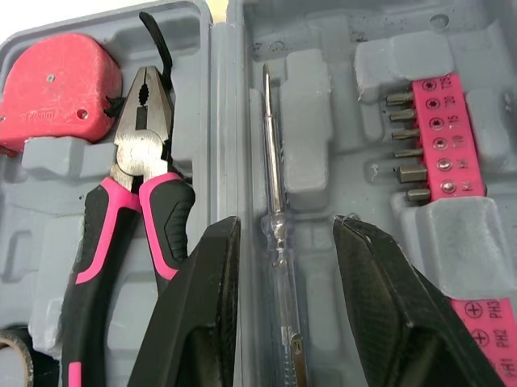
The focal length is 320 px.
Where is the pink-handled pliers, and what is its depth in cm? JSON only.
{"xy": [137, 185], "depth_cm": 13.4}
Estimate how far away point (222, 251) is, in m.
0.077
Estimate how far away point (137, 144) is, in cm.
13.5
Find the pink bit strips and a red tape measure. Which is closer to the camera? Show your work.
Pink bit strips: pixel (431, 137), depth ≈ 10.7 cm
Red tape measure: pixel (56, 85), depth ≈ 15.1 cm
Compare the depths: 10.7 < 15.1
Closer to the camera: pink bit strips
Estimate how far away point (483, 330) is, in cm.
9.2
